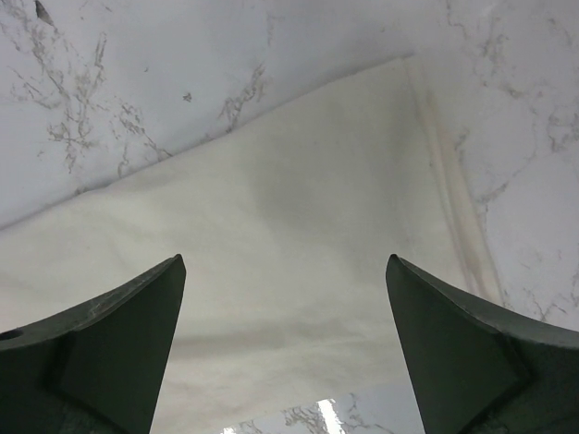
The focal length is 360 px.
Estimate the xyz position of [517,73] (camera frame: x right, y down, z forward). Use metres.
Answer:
(0.109, -0.068, 0.170)

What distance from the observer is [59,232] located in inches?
9.46

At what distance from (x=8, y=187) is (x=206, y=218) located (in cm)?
13.9

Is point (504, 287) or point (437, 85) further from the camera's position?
point (504, 287)

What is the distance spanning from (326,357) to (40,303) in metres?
0.208

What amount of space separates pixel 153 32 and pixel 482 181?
19.2 cm

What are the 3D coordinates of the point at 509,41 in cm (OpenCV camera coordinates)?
(10.3, -8.2, 16.7)

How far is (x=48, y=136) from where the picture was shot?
222 millimetres

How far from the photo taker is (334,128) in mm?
192

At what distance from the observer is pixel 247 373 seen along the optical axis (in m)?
0.248

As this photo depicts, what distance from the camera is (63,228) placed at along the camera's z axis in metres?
0.239

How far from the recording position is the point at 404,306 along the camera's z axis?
128 millimetres

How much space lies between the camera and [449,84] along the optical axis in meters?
0.177

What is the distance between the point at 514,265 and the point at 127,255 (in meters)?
0.233

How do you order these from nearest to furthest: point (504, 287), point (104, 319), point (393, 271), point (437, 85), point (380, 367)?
point (104, 319)
point (393, 271)
point (437, 85)
point (504, 287)
point (380, 367)

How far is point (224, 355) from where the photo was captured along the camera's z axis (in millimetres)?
247

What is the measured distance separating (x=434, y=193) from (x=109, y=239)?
0.661 ft

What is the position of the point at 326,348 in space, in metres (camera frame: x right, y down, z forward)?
(0.023, 0.084, 0.231)

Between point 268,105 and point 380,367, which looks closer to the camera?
point 268,105

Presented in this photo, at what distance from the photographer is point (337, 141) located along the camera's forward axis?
0.193 metres

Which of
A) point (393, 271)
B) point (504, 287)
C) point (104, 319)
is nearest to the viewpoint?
point (104, 319)

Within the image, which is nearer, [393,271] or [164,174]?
[393,271]

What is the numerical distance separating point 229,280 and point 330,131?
110 millimetres
